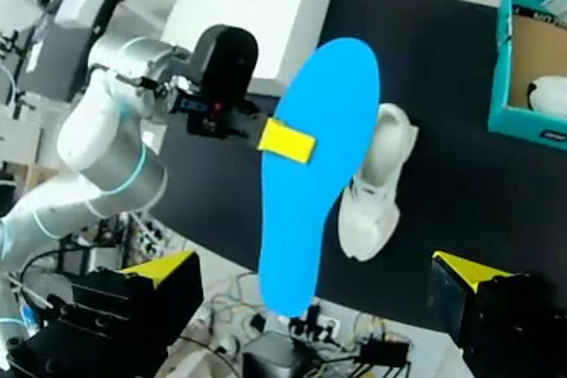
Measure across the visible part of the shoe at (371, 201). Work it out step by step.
Actual span ≈ 28.8 cm
Opposite edges: (358, 260), (393, 104)
Apparent span = √((393 − 358)² + (260 − 104)²) = 160 px
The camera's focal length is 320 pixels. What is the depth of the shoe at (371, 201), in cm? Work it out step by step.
Depth = focal length × actual span ÷ apparent span = 320 × 28.8 ÷ 160 = 57.6 cm
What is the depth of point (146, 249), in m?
1.694
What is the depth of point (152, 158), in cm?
41.5
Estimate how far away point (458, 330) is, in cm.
8.0
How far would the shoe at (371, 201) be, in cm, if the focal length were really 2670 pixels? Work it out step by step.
Depth = focal length × actual span ÷ apparent span = 2670 × 28.8 ÷ 160 = 480.6 cm
